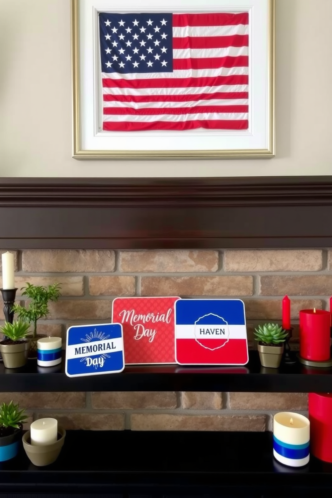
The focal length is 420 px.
1. Planning a pinch grasp: is the terracotta pot at (x=44, y=449) narrower than the 0.2 m finger gap? True or false?
True
2. width of the red taper candle at (x=286, y=313), in metres?
Looks like 0.016 m.
3. What's the biggest dimension of the black candle holder at (x=287, y=350), in metres?
Best guess, 0.074 m.
4. Which object is longer along its longest side, the red taper candle at (x=286, y=313) or the stone brick at (x=197, y=422)?
The stone brick, by longest dimension.
5. I'm wondering whether the white pillar candle at (x=291, y=438) is less wide than 0.15 m. True or false?
True
6. What is the real-world size of the white pillar candle at (x=291, y=438) at its longest, in metres?
around 0.109 m
7. Guess how far the red taper candle at (x=286, y=313) is from the lens. [metres]
0.874 m, roughly.
